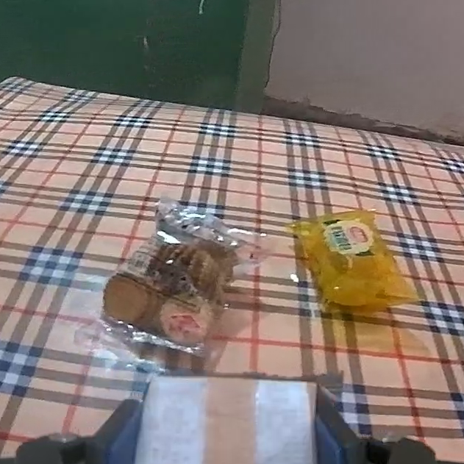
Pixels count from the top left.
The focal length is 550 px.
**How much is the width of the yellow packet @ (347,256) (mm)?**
55 mm

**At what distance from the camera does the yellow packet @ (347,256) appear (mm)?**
365 mm

